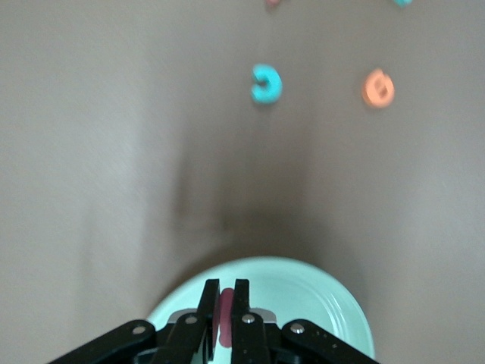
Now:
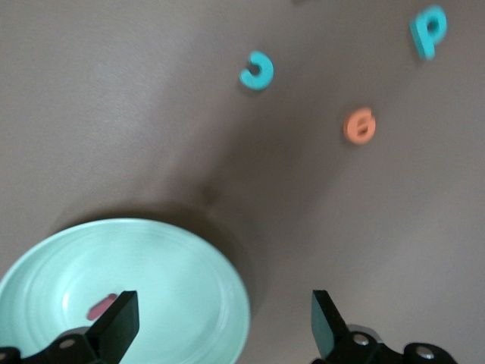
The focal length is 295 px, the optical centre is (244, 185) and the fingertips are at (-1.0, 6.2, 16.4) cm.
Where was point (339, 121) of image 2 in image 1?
[357, 94]
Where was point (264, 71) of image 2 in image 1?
[272, 81]
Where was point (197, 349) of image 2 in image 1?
out of view
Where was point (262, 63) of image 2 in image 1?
[267, 75]
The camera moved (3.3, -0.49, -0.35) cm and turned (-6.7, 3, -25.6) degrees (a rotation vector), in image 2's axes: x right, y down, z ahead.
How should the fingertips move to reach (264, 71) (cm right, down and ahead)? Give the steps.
Match in image 1: (272, 81)
Lens distortion: small
With the camera's turn undone = (272, 81) rotated by (6.7, -3, 25.6) degrees = (309, 63)
Parallax in x = 309 - 264 = 45 px
Pixels from centre = 309 - 244 = 65 px
Depth = (focal length · move right - pixels from centre · move ahead) / parallax = (295 · 3.3 - 65 · (-0.35)) / 45 = (973.5 - (-22.75)) / 45 = 996.25 / 45 = 22.1 cm
Right of the camera = (x - centre x) · depth / focal length = (264 - 244) · 22.1 / 295 = 1.5 cm
Down from the camera = (y - centre y) · depth / focal length = (71 - 185) · 22.1 / 295 = -8.5 cm
From the fingertips = (right, down, depth) - fingertips = (1.5, -8.5, 22.1) - (-1.0, 6.2, 16.4) = (2.5, -14.7, 5.7) cm
Between the fingers? no
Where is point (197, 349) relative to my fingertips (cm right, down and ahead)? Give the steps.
Match in image 1: out of view, so can't triangulate
Estimated depth ≈ 27.6 cm
Right of the camera ≈ -4.5 cm
Down from the camera ≈ 15.6 cm
From the fingertips = (right, down, depth) - fingertips = (-4.5, 15.6, 27.6) - (-1.0, 6.2, 16.4) = (-3.5, 9.4, 11.2) cm
Between the fingers? no
